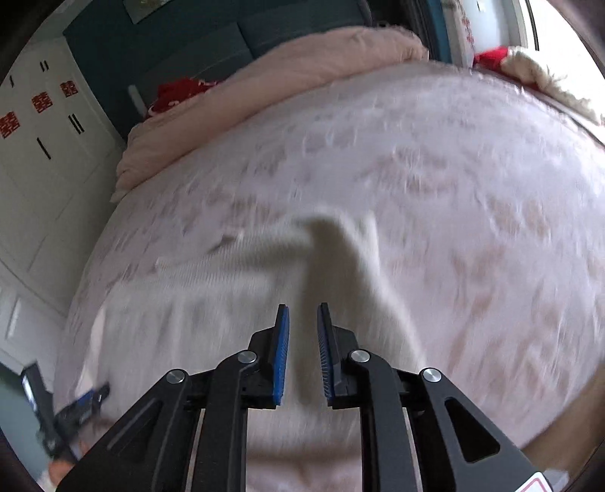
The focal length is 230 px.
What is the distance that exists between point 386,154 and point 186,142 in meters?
0.828

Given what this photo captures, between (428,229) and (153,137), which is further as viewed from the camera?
(153,137)

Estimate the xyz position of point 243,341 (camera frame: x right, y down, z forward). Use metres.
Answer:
(-0.064, 0.091, 0.230)

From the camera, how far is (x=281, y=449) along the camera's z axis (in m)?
0.151

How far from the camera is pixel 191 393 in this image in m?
0.062

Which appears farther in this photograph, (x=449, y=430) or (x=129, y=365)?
(x=129, y=365)

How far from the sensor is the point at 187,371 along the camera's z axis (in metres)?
0.228

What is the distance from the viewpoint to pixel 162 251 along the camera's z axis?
411 millimetres

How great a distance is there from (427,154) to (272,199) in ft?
0.893

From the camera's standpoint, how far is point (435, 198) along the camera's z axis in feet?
0.867

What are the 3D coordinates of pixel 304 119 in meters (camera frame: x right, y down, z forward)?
(0.001, -0.384, 0.585)

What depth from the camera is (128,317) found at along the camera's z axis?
329 millimetres

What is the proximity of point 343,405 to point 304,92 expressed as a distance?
3.522 feet

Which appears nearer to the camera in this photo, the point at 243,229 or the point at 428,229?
the point at 428,229

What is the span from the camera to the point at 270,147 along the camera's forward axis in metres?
0.523

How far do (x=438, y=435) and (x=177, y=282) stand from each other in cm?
37.5

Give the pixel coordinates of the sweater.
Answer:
(227, 302)

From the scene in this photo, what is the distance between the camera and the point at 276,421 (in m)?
0.168
